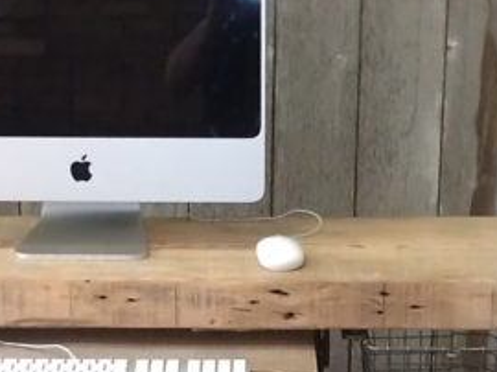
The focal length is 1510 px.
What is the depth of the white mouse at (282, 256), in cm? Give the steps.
Endpoints: (254, 253), (304, 253)
True size ~ 6.5 cm
Size in pixels = 304 - 254 = 50 px
Depth = focal length * true size / size in pixels = 1510 * 6.5 / 50 = 196.3 cm
